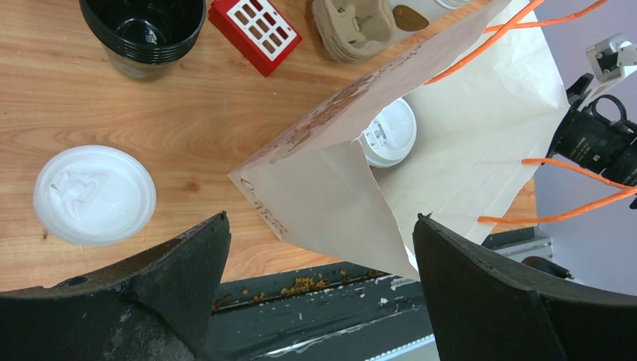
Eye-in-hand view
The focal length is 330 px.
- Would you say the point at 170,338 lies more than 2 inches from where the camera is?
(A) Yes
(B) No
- (A) Yes
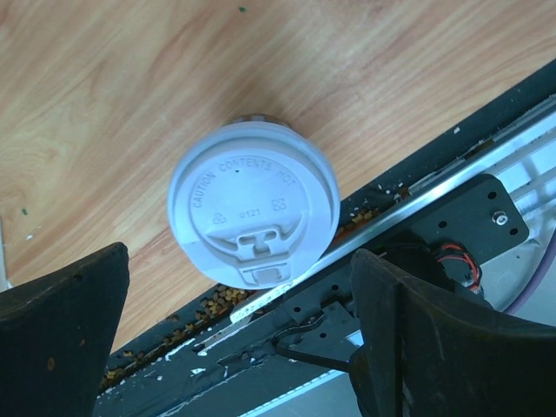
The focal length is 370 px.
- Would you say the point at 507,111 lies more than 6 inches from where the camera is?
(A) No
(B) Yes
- (B) Yes
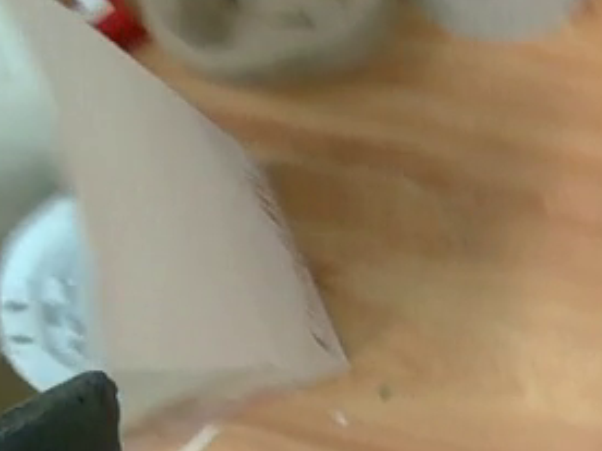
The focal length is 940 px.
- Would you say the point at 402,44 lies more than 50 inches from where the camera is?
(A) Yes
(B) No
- (B) No
